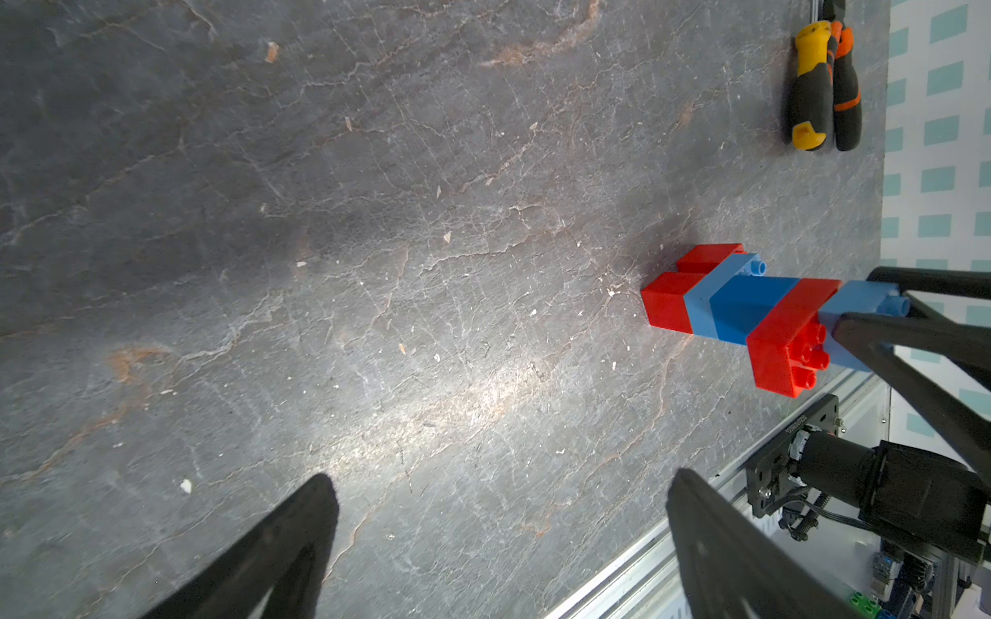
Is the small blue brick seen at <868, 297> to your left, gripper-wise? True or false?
false
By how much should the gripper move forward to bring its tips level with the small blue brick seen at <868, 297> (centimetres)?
9 centimetres forward.
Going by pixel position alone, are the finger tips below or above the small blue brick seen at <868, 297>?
Below.
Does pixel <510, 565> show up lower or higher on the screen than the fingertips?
Lower.
